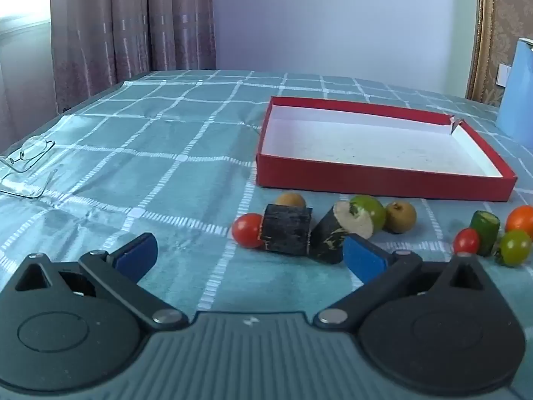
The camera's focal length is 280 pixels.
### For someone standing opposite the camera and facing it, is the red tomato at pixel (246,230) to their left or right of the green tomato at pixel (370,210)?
right

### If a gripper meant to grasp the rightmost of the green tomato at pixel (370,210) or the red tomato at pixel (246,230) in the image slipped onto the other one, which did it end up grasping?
the red tomato

